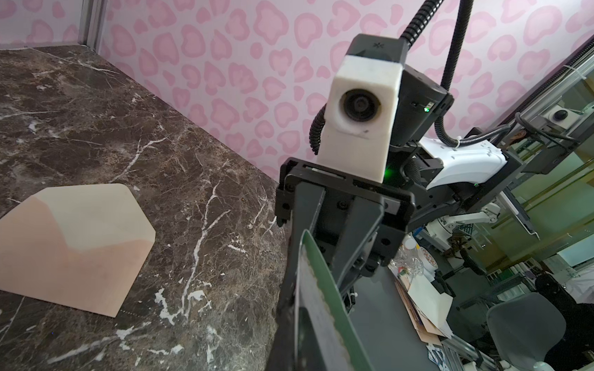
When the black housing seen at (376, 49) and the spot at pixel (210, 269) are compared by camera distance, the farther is the spot at pixel (210, 269).
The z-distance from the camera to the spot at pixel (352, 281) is 167mm.
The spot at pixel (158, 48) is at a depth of 629mm.
